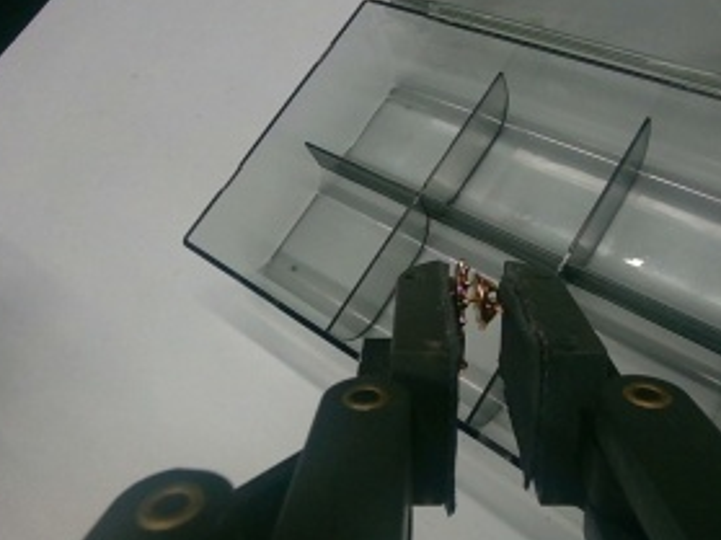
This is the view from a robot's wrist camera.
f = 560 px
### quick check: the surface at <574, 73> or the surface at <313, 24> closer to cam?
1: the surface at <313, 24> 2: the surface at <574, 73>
2

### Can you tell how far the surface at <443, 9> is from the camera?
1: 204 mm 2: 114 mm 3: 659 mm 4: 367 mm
1

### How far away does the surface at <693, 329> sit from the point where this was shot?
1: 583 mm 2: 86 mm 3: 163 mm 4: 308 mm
3

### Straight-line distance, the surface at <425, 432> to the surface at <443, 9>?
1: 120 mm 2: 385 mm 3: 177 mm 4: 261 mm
3

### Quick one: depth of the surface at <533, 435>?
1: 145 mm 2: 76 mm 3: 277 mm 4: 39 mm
2

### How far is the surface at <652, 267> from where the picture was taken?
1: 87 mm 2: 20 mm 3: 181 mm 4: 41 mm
3

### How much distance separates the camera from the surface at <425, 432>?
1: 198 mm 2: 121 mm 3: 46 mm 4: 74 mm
4

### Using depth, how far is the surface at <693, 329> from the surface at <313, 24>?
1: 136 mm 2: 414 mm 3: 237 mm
3

